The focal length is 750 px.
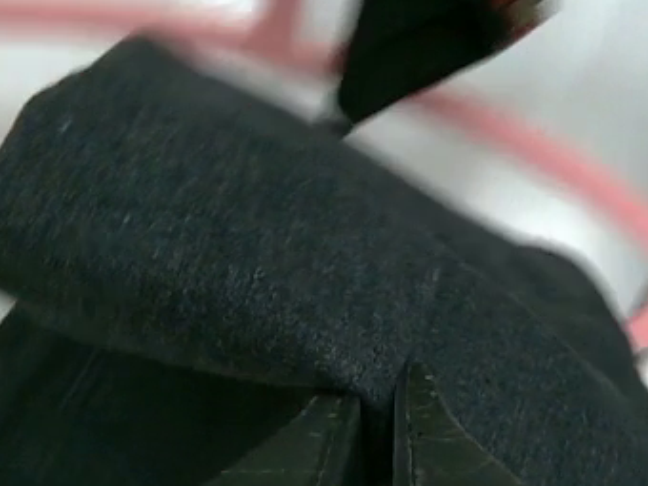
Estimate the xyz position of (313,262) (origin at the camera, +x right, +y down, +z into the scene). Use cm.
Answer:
(-0.2, 0.4, 16.2)

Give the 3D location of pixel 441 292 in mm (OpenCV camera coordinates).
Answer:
(26, 11, 162)

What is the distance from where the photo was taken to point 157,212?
0.17 metres

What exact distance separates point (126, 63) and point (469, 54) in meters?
0.15

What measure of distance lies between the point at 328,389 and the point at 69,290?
6.4cm

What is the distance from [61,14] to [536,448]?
366 mm

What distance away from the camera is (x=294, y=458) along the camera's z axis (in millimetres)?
94

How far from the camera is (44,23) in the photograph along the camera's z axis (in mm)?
425

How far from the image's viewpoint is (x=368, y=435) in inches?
5.12

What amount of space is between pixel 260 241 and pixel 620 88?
377mm

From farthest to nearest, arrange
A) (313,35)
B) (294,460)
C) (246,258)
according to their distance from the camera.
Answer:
(313,35), (246,258), (294,460)

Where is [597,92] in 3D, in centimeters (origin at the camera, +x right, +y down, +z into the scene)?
(17.4, -9.6, 46.4)

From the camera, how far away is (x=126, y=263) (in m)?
0.16

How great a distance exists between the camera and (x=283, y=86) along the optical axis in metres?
0.42

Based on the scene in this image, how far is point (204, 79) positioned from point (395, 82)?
12.7cm

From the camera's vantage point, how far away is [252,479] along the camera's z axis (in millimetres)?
87

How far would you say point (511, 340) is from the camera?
165mm

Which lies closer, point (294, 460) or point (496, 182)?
point (294, 460)

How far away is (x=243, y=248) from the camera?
16.3 centimetres

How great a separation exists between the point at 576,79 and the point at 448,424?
1.335ft

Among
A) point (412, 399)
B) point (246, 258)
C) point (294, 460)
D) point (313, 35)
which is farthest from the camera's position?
point (313, 35)

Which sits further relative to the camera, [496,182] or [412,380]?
[496,182]
